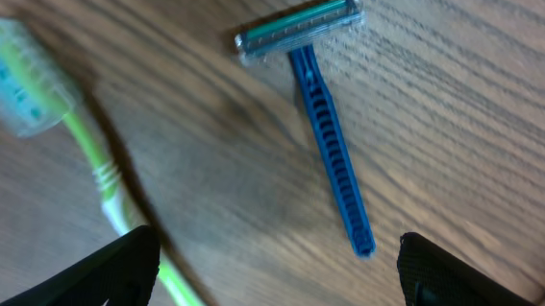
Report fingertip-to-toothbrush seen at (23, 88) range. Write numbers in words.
Ten centimetres

